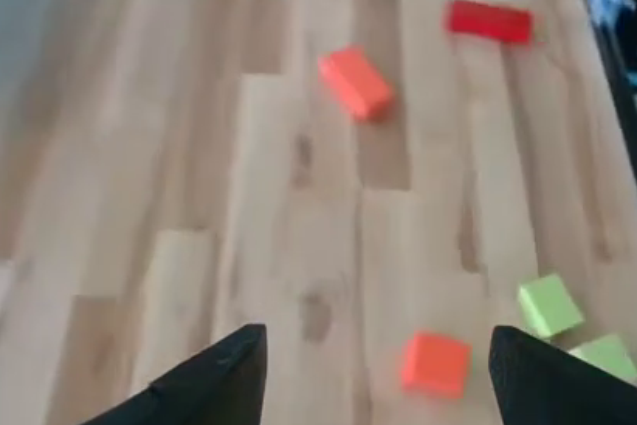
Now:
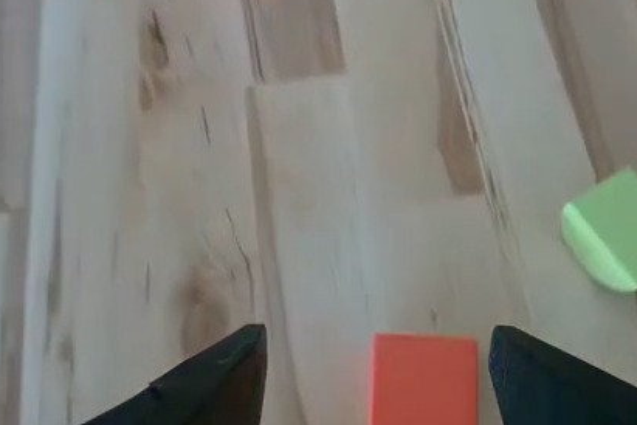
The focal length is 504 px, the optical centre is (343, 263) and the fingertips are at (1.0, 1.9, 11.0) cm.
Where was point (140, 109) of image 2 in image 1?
[292, 189]
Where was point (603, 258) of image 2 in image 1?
[536, 317]
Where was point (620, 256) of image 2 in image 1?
[544, 318]
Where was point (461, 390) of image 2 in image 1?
[461, 363]
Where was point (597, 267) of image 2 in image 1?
[532, 322]
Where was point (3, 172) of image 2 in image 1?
[209, 208]
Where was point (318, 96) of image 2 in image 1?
[394, 202]
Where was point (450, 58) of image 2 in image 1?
[470, 197]
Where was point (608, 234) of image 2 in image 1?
[539, 305]
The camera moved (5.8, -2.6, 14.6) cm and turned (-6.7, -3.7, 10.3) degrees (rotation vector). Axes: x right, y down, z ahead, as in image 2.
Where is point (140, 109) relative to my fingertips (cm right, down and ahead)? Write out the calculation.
Match in image 1: (292, 189)
Lens distortion: small
Without the rotation = (292, 189) rotated by (6.7, 3.7, -10.3) degrees = (306, 136)
Shift in x = 306 - 140 = 166 px
Pixels from centre = 306 - 343 = -37 px
Depth = (focal length * move right - pixels from centre * move ahead) / shift = (504 * 5.8 - (-37) * 14.6) / 166 = (2923.2 - (-540.2)) / 166 = 3463.4 / 166 = 20.9 cm
Right of the camera = (x - centre x) * depth / focal length = (140 - 343) * 20.9 / 504 = -8.4 cm
Down from the camera = (y - centre y) * depth / focal length = (109 - 263) * 20.9 / 504 = -6.4 cm
From the fingertips = (right, down, depth) - fingertips = (-8.4, -6.4, 20.9) - (1.0, 1.9, 11.0) = (-9.4, -8.3, 9.9) cm
Between the fingers? no
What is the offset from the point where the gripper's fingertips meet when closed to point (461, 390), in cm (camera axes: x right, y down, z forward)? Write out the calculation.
Match in image 1: (461, 363)
Lens distortion: small
Without the rotation = (461, 363) rotated by (6.7, 3.7, -10.3) degrees = (505, 279)
Shift in y = 279 - 390 = -111 px
Pixels from centre = 279 - 263 = 16 px
Depth = (focal length * move down - pixels from centre * move ahead) / shift = (504 * (-2.6) - 16 * 14.6) / (-111) = (-1310.4 - 233.6) / (-111) = -1544 / (-111) = 13.9 cm
Right of the camera = (x - centre x) * depth / focal length = (461 - 343) * 13.9 / 504 = 3.3 cm
Down from the camera = (y - centre y) * depth / focal length = (390 - 263) * 13.9 / 504 = 3.5 cm
From the fingertips = (right, down, depth) - fingertips = (3.3, 3.5, 13.9) - (1.0, 1.9, 11.0) = (2.3, 1.6, 2.9) cm
Between the fingers? no
